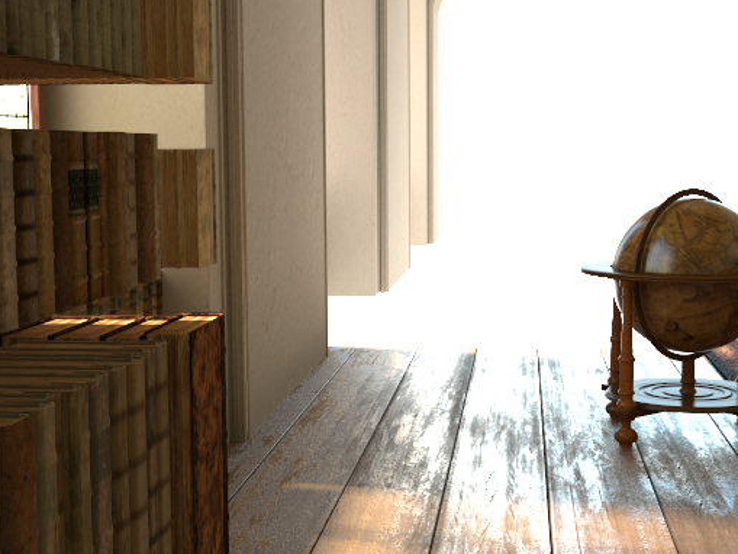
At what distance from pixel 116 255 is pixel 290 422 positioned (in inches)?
225

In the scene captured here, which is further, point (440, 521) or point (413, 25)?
point (413, 25)

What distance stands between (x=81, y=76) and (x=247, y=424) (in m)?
5.01

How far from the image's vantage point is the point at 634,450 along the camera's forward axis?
7152 millimetres

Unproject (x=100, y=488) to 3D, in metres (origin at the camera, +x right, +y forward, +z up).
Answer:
(-0.47, 2.28, -0.37)

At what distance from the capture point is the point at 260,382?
791 centimetres

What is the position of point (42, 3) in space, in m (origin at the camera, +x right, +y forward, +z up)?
(-0.55, 2.17, 0.46)

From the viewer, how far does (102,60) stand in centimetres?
244

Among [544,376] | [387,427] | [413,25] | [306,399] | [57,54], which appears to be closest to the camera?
[57,54]

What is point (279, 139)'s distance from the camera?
8487 millimetres

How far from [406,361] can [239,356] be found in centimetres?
298

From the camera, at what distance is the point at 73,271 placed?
2159 mm

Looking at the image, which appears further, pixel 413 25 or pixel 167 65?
pixel 413 25

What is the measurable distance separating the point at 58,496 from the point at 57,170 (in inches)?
21.2

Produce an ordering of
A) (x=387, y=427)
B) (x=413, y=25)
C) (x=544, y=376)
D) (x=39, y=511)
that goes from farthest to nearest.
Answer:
(x=413, y=25)
(x=544, y=376)
(x=387, y=427)
(x=39, y=511)

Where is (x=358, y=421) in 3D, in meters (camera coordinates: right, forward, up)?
(-0.06, 7.99, -0.90)

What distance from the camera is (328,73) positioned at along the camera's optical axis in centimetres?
1467

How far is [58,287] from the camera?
209cm

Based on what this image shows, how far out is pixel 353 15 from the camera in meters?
14.6

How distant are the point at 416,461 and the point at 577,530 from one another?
4.68 feet

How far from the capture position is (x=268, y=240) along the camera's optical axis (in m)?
8.16

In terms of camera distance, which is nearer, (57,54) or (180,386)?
(57,54)

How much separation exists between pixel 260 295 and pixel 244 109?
1.20 meters
